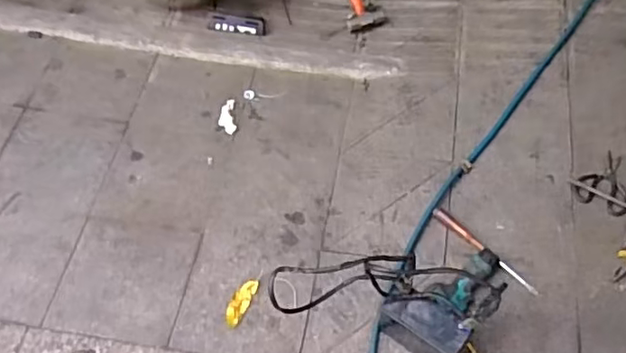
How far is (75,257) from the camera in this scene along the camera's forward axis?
1.423 meters

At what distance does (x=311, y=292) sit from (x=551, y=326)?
53.5 cm

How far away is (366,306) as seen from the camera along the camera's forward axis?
4.431 ft

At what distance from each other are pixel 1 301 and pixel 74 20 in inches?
34.58

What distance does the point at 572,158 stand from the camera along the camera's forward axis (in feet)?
4.823

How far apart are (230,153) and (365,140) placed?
14.20 inches

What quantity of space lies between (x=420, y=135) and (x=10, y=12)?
1.281 meters

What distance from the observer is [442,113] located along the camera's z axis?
1596mm

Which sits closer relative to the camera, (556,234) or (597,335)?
(597,335)

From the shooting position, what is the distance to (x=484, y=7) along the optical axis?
1.770 meters

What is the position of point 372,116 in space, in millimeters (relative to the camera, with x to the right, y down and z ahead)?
(164, -161, 1625)

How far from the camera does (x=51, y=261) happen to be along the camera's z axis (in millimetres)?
1418

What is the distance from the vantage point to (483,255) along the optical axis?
4.345ft

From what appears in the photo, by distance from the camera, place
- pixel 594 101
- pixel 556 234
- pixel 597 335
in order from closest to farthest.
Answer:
pixel 597 335, pixel 556 234, pixel 594 101

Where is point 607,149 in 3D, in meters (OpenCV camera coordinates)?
(0.738, -0.067, 1.472)

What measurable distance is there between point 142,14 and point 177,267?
816 mm

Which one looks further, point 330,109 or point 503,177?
point 330,109

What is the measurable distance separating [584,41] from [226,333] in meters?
1.227

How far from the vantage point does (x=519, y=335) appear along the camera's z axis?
1.263 m

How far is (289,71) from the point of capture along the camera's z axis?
1712mm

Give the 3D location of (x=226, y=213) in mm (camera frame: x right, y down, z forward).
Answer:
(-214, 93, 1492)

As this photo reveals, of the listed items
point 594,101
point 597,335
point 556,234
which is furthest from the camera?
point 594,101

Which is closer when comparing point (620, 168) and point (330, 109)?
point (620, 168)
